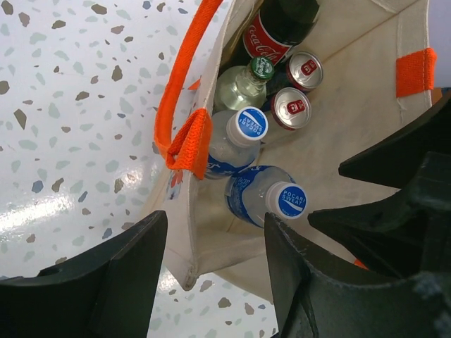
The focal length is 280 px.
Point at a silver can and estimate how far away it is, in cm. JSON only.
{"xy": [287, 110], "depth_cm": 32.7}
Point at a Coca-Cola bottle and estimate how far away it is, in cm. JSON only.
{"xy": [282, 22], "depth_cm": 27.2}
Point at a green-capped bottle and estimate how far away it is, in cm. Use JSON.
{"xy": [240, 87], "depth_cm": 30.4}
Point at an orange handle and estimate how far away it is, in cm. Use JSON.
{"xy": [187, 153], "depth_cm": 15.3}
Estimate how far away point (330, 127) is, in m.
0.359
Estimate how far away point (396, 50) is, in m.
0.265
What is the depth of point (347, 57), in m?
0.331
